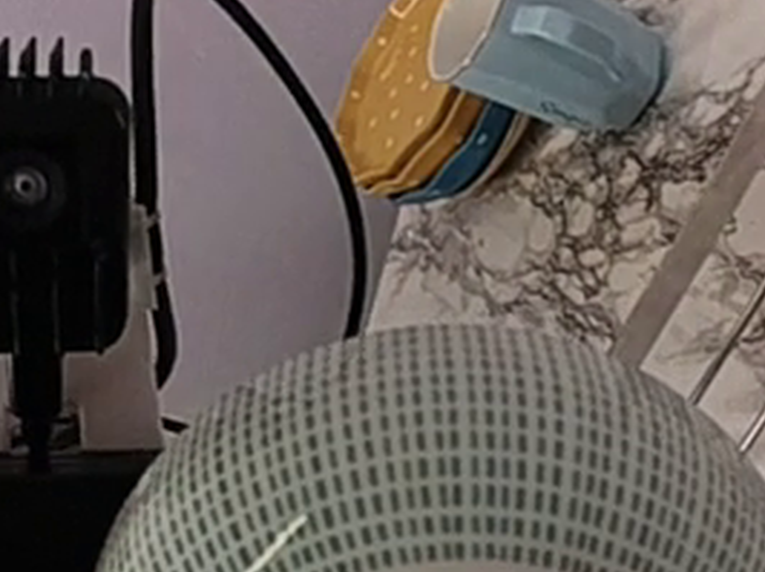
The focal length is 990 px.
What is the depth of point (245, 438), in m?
0.11
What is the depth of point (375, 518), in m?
0.10
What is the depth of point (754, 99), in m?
0.45
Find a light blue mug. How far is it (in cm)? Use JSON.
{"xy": [533, 41], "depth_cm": 47.2}
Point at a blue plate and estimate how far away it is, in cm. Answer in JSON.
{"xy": [481, 145], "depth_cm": 61.9}
